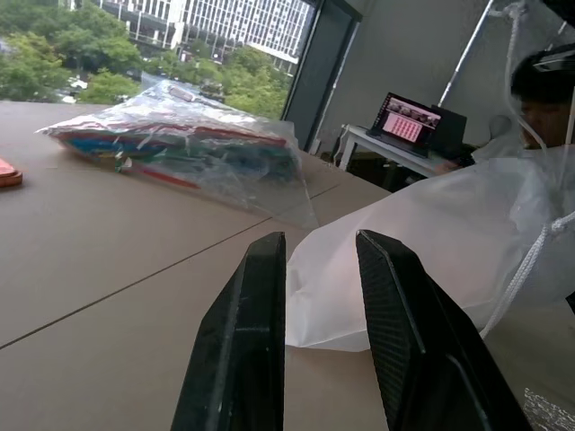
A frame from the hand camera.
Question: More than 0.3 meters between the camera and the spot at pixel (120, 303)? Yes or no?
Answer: No.

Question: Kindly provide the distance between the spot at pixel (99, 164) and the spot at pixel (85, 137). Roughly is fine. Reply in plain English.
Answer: It comes to 0.03 meters.

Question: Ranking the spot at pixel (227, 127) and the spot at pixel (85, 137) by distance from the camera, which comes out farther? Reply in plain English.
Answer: Looks like the spot at pixel (227, 127).

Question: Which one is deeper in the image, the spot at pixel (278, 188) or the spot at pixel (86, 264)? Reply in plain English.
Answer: My answer is the spot at pixel (278, 188).

